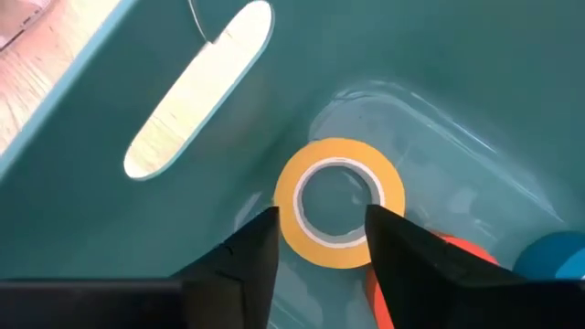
Along the gripper's pointing direction, the yellow tape roll at 340,201 lies ahead of the fingertips by 0.04 m.
Distance from the fingertips to the blue roll at 558,260: 0.12 m.
To grasp the yellow tape roll at 340,201, the jaws have to slide right.
